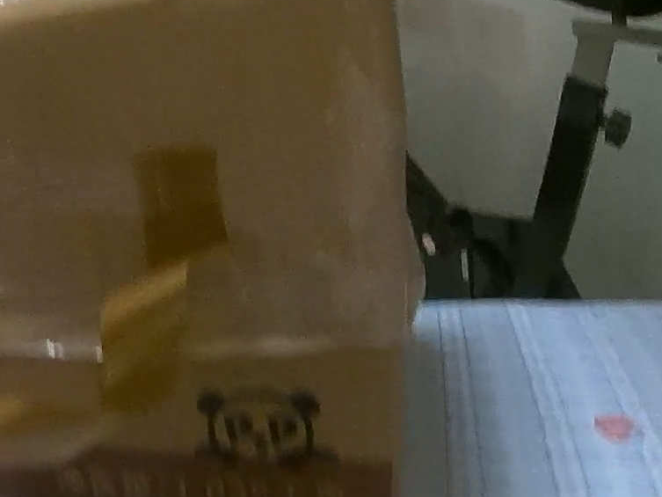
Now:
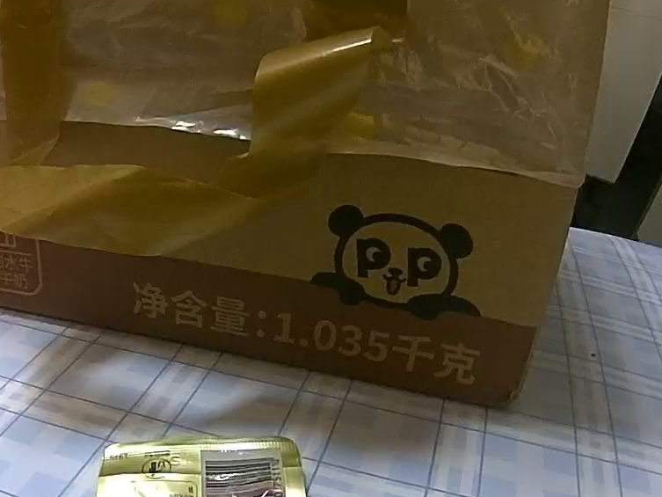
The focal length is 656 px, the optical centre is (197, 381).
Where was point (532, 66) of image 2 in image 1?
[339, 253]
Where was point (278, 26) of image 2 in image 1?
[124, 255]
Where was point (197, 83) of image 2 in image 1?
[67, 311]
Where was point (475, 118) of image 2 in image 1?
[298, 306]
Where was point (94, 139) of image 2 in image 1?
out of view
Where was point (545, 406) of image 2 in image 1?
out of view
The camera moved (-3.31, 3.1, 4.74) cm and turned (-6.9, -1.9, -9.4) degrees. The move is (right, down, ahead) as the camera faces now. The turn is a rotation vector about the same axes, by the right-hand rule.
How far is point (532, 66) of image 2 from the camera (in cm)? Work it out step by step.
Same point in image 1: (339, 253)
Lens distortion: too large to triangulate
Estimated depth ≈ 15.1 cm
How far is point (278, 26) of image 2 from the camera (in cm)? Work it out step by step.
Same point in image 1: (124, 255)
Lens distortion: too large to triangulate
Estimated depth ≈ 17.2 cm
